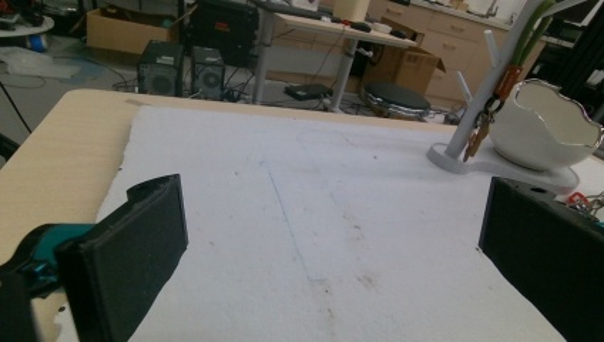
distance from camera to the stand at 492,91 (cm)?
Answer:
35.7 cm
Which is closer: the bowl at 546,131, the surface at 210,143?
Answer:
the surface at 210,143
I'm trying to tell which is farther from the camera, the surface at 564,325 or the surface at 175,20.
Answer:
the surface at 175,20
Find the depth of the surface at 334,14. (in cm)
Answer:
167.6 cm
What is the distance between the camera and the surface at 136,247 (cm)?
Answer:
6.3 cm
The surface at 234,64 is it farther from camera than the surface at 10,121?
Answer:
yes
